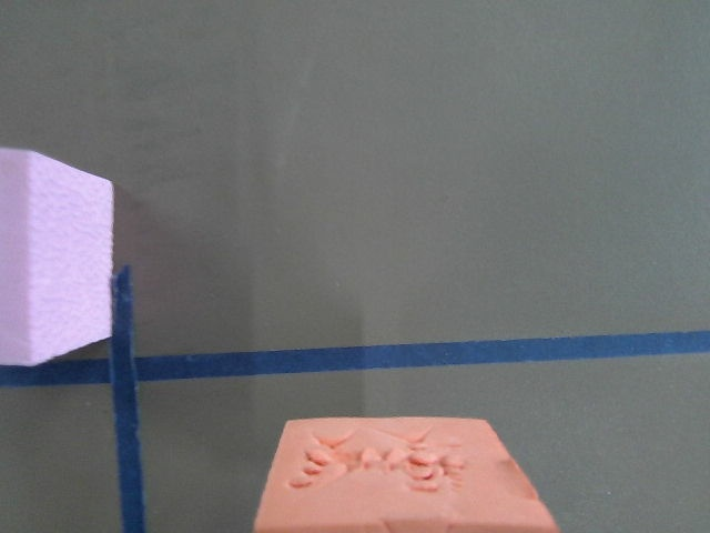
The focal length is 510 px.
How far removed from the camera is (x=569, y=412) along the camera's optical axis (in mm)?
223

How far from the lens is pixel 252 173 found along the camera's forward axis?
0.208m

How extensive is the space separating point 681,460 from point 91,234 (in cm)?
26.2

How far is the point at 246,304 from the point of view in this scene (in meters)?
0.209

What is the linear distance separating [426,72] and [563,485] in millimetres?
186

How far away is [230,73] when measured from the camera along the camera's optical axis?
8.08 inches

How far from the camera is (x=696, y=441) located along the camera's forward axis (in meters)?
0.229

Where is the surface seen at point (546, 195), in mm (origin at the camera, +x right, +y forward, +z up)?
(81, 219, 31)

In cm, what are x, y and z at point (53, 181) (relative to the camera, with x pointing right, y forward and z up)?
(-9.1, 15.5, 2.6)

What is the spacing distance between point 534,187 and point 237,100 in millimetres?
127

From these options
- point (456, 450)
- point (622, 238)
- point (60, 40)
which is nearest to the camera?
point (456, 450)

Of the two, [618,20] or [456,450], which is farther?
[618,20]

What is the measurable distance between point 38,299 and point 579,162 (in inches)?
8.15

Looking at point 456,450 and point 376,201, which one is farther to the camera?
point 376,201

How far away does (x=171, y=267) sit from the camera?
20.6 cm

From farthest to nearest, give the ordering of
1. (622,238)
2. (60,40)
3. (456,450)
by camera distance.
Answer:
(622,238) → (60,40) → (456,450)

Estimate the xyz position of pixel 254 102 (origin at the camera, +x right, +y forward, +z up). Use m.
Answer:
(-0.040, 0.207, 0.067)

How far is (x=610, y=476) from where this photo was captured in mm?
226

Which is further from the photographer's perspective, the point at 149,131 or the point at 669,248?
the point at 669,248

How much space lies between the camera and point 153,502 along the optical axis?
0.679ft

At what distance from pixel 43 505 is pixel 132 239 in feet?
0.365

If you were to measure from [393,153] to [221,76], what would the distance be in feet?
0.247

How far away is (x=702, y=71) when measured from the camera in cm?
22.1
